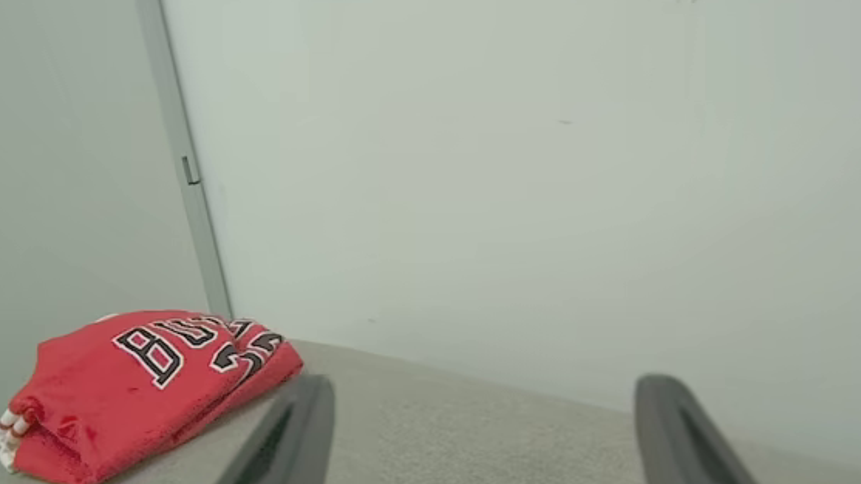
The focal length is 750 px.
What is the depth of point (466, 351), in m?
0.790
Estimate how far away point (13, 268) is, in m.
0.805
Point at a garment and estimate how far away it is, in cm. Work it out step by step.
Pixel: (138, 391)
Edge pixels: (0, 448), (257, 323)
Size in the image = √((257 - 0)² + (448 - 323)²) = 286 px
Physical size ≈ 18.6 cm
Distance = focal length × physical size / size in the image = 750 × 18.6 / 286 = 48.8 cm
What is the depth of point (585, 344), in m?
0.698
